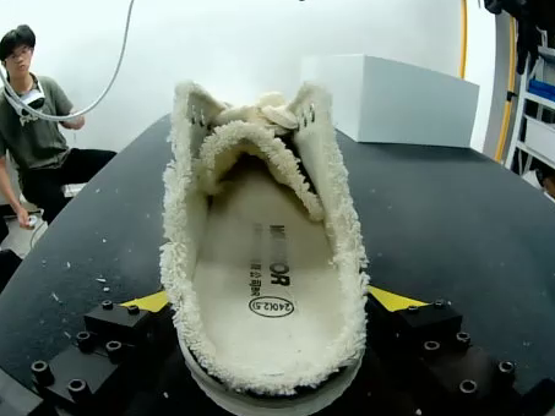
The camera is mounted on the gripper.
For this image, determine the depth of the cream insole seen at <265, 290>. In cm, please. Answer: The camera is 10.6 centimetres from the cream insole seen at <265, 290>.
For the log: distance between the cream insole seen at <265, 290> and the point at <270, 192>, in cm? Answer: It's about 7.2 centimetres.
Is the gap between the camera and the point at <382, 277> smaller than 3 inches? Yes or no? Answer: No.
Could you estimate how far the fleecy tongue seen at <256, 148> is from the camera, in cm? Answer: Roughly 13.3 centimetres from the viewpoint.
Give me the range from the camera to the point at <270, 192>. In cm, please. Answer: Roughly 16.3 centimetres.
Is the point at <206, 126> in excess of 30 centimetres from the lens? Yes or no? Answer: No.
